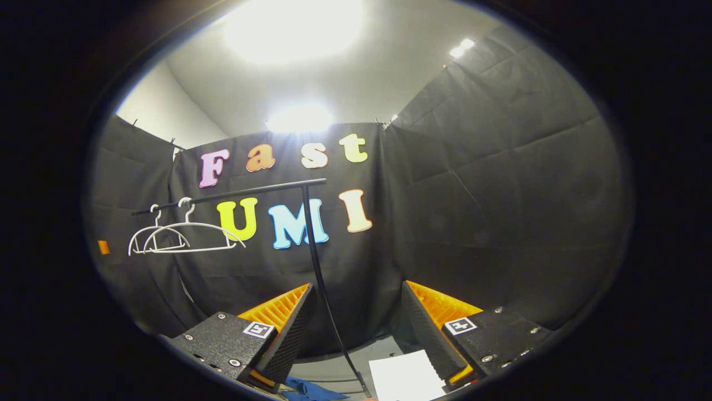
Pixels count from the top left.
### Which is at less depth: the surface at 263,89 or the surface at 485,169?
surface at 485,169

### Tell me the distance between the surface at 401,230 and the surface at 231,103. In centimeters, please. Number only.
325.2

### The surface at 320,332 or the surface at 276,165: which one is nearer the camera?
surface at 320,332

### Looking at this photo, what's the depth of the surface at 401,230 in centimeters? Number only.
110.6

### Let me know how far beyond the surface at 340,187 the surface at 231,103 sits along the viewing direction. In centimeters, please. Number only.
72.0

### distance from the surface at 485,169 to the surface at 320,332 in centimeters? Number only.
137.1

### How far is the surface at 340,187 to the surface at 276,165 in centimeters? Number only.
52.3

